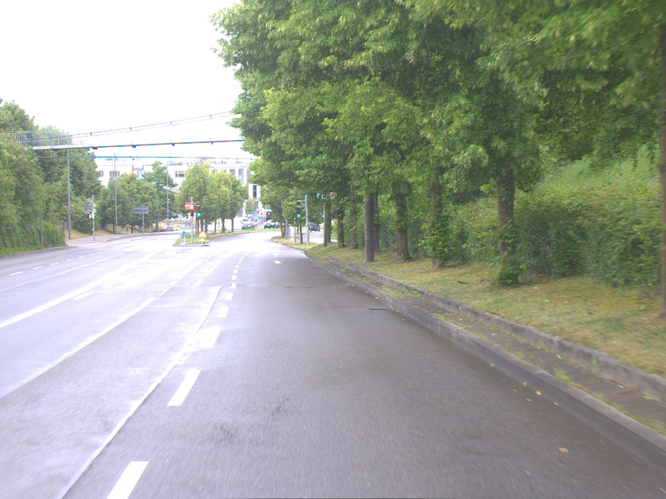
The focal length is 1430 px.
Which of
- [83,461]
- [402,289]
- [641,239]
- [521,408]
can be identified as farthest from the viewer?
[402,289]

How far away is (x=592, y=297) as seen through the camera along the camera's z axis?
1948cm

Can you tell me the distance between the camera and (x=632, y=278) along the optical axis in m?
19.4

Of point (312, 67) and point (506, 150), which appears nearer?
point (506, 150)

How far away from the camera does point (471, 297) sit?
2333 centimetres

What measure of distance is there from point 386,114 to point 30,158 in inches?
1931

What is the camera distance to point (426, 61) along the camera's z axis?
843 inches

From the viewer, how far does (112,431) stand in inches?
428

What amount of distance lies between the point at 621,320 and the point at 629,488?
23.2 feet

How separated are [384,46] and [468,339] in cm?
502

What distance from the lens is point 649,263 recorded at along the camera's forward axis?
61.2 feet

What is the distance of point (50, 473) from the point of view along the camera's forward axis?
8.92 meters

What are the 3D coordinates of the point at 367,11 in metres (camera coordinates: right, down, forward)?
(0.54, -3.69, 22.16)

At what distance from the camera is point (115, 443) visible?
10112 mm

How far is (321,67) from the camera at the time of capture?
2352 centimetres

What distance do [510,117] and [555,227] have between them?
10.3ft

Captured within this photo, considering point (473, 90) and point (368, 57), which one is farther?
point (473, 90)

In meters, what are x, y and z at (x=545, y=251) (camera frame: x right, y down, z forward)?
(3.80, 0.03, 25.52)

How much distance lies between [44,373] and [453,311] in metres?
9.42

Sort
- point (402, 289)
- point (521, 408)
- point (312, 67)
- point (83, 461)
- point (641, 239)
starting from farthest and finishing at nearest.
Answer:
1. point (402, 289)
2. point (312, 67)
3. point (641, 239)
4. point (521, 408)
5. point (83, 461)

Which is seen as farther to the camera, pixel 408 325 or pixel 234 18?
pixel 234 18

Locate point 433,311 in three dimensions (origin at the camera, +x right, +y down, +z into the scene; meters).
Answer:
(1.70, 1.03, 24.03)

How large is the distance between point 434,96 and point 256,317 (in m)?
5.10
